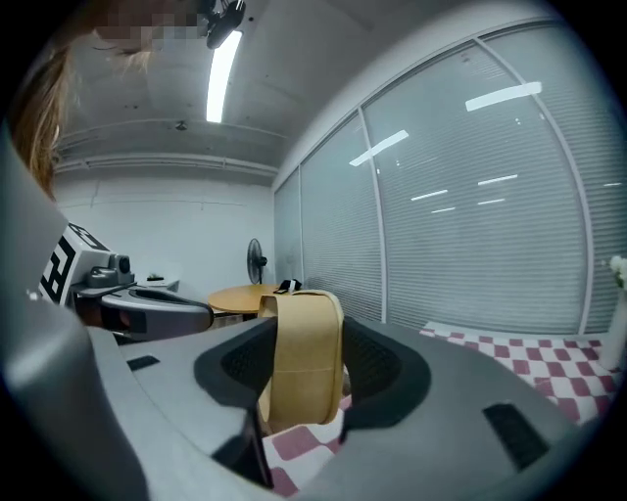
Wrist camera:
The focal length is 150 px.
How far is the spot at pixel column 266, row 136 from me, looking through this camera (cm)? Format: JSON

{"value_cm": 235.4}

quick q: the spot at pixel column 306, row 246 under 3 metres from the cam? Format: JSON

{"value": true}

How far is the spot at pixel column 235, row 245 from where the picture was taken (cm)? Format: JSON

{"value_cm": 250.3}

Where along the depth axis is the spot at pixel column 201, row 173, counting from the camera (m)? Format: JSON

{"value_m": 2.224}

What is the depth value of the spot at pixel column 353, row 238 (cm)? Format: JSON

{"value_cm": 109.2}

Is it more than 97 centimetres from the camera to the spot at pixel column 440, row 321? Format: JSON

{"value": false}

